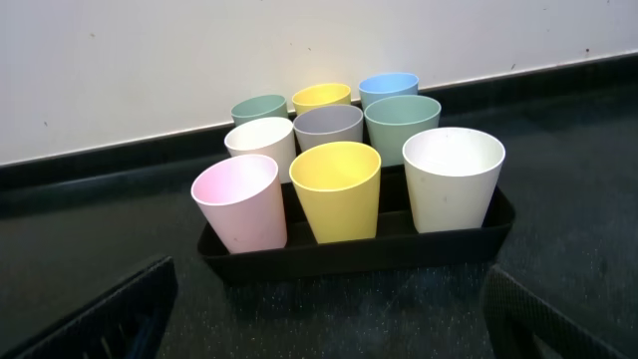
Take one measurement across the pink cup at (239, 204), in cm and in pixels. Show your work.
Physical size: about 6.8 cm
Edge pixels: (201, 210), (282, 198)
Apparent size = sqrt((282 - 201)^2 + (210 - 198)^2) = 82 px
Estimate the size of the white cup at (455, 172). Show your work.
Physical size: about 8.8 cm
Edge pixels: (451, 127), (460, 229)
Apparent size = sqrt((460 - 451)^2 + (229 - 127)^2) = 102 px
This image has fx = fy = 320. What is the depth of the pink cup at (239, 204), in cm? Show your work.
Depth = focal length * physical size / apparent size = 320 * 6.8 / 82 = 26.5 cm
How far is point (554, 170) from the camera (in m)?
0.342
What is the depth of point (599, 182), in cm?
31.4
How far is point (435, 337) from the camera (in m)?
0.219
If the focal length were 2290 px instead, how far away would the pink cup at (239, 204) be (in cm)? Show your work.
Depth = focal length * physical size / apparent size = 2290 * 6.8 / 82 = 189.9 cm
